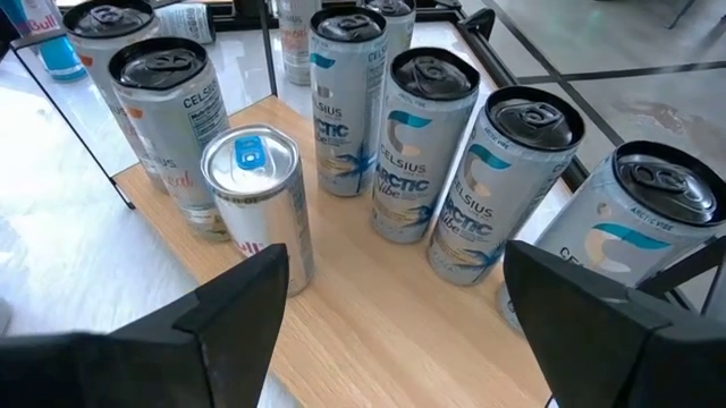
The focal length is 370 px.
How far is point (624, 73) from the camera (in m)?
2.217
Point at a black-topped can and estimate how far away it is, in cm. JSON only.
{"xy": [162, 69], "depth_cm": 20.8}
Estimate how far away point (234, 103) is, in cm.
50.1
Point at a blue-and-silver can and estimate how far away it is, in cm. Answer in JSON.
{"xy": [432, 85], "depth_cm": 21.3}
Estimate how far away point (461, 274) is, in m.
0.289
